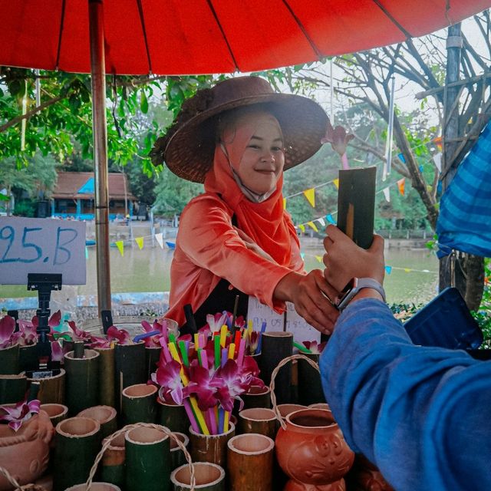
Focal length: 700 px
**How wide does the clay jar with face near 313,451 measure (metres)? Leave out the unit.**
0.098

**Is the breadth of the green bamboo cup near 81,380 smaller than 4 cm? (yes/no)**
No

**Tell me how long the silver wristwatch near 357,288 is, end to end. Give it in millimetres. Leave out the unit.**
62

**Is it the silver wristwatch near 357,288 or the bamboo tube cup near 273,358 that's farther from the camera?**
bamboo tube cup

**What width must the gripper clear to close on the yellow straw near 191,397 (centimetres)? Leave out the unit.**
0.9

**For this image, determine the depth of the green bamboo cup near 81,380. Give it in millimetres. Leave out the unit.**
1153

